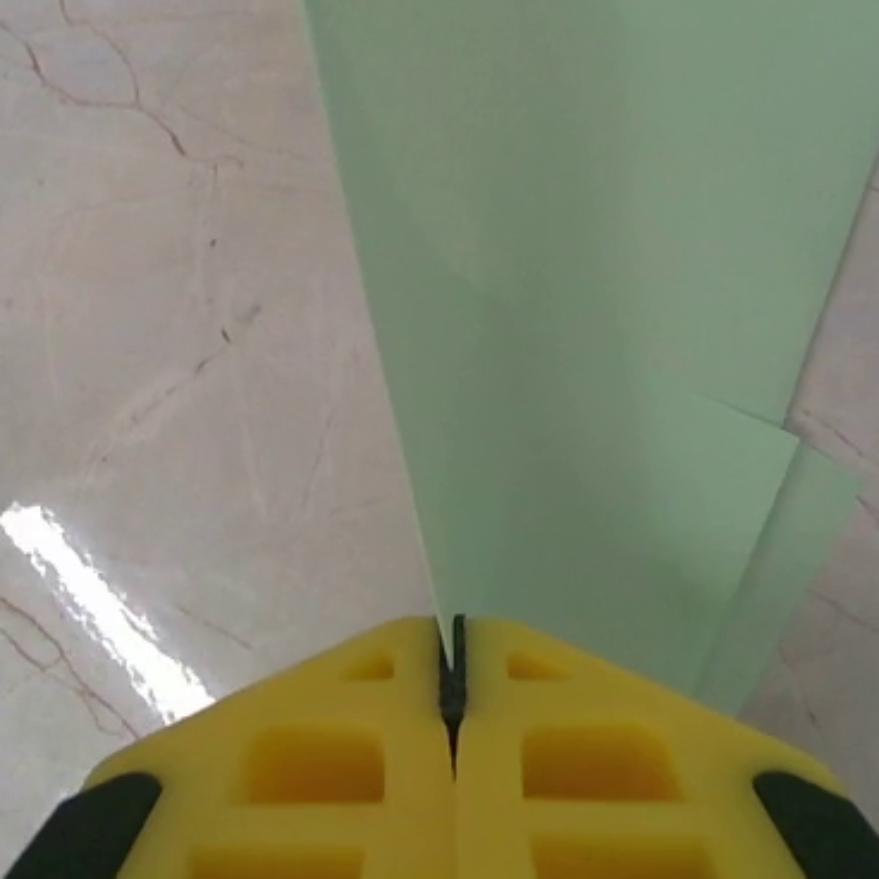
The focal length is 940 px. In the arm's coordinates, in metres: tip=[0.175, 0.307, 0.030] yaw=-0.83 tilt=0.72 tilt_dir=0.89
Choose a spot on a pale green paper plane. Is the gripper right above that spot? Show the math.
Pale green paper plane: pixel (617, 101)
Spot straight below the gripper: (478, 652)
Gap right in the image ≈ 0.020 m
Gap up in the image ≈ 0.070 m
Image right, in the arm's axes = (cos(yaw), sin(yaw)) = (cos(-0.83), sin(-0.83)) = (0.675, -0.738)
Image up, in the arm's axes = (-sin(yaw), cos(yaw)) = (0.738, 0.675)
Move = gap right · image right + gap up · image up = 0.020 · (0.675, -0.738) + 0.070 · (0.738, 0.675) = (0.065, 0.032) m
New position = tip + move = (0.175, 0.307) + (0.065, 0.032) = (0.240, 0.339) m
Length of the move = √(0.065² + 0.032²) = 0.072 m
Lined up (within 0.02 m)? 0.072 ≥ 0.02, so no
